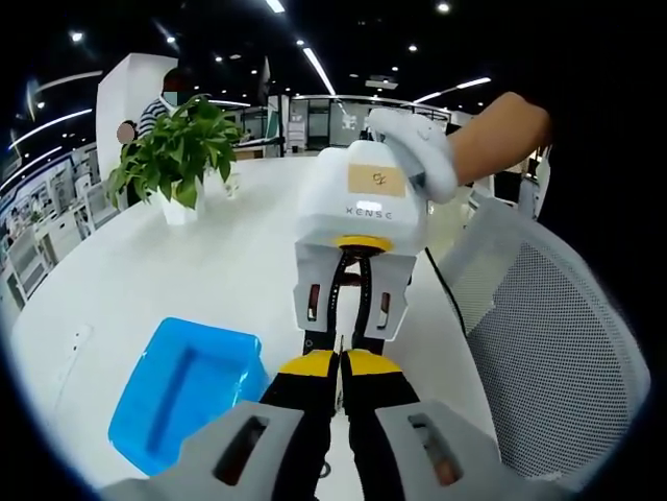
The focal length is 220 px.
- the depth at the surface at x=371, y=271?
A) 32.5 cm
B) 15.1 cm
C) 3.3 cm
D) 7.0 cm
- B) 15.1 cm
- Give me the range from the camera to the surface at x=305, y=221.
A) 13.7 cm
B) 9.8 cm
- B) 9.8 cm
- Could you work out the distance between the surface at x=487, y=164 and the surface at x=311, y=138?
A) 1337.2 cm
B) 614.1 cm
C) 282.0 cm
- B) 614.1 cm
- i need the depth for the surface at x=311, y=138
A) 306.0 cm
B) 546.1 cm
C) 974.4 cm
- B) 546.1 cm
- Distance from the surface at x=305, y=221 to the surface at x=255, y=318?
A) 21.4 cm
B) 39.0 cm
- A) 21.4 cm
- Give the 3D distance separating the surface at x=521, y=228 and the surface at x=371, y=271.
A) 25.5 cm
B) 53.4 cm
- A) 25.5 cm
